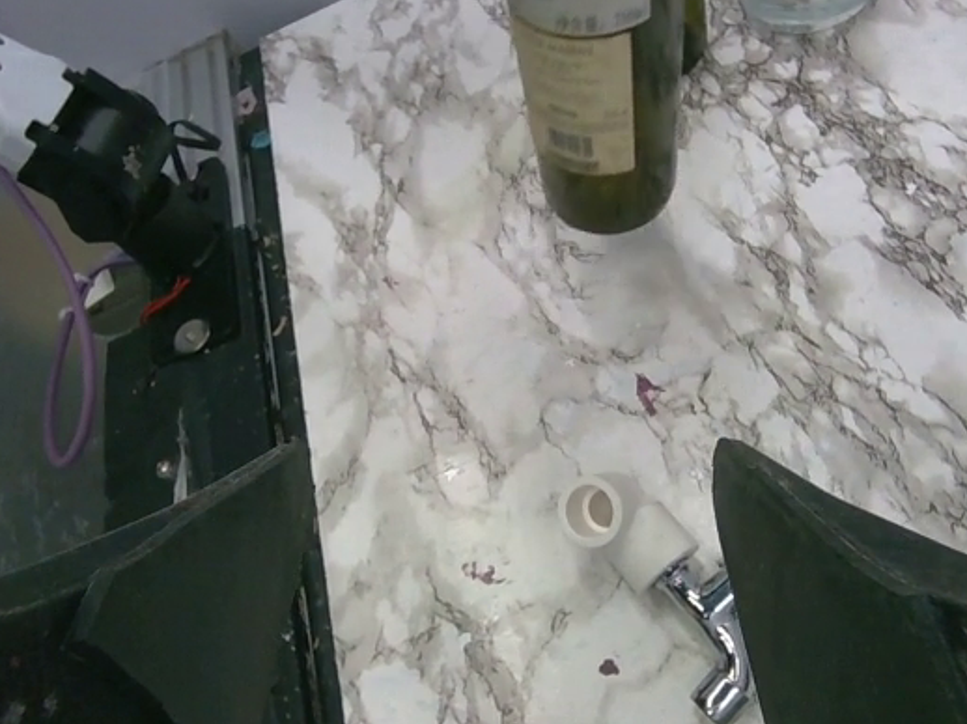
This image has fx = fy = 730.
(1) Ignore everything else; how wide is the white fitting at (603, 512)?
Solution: 3.1 centimeters
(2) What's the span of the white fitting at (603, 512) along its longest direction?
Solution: 5.7 centimeters
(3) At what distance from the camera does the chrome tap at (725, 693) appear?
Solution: 31.4 centimeters
